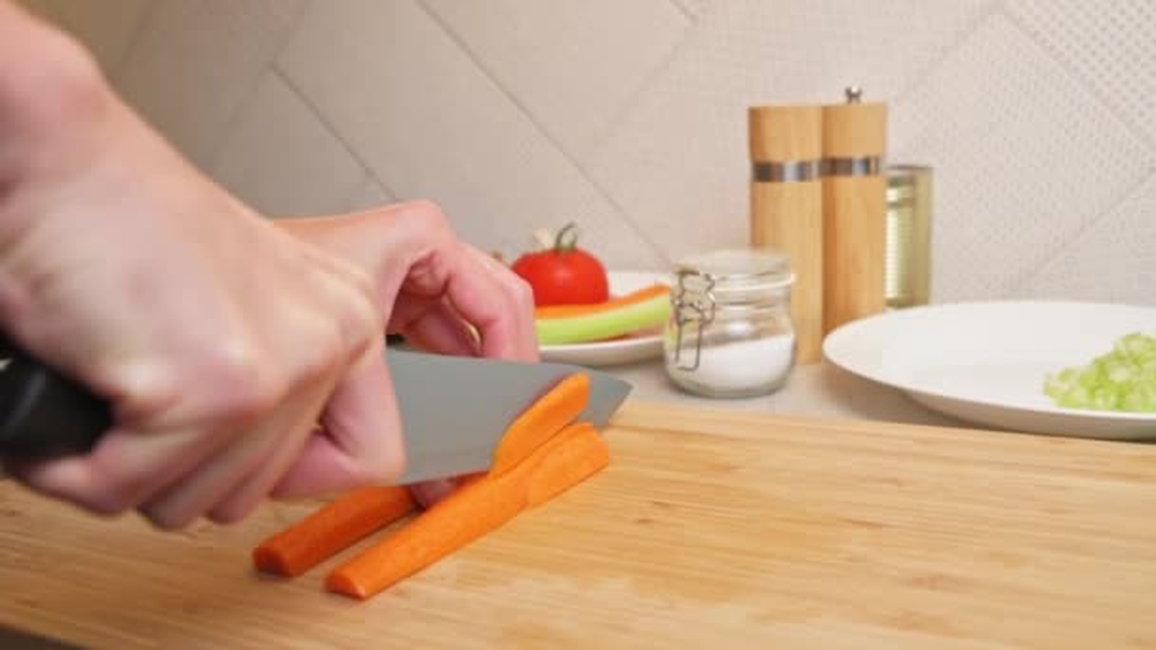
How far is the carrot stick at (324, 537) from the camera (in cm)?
64.6
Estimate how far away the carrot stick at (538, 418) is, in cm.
71.4
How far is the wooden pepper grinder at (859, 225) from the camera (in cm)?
100.7
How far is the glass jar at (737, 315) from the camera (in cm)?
92.4
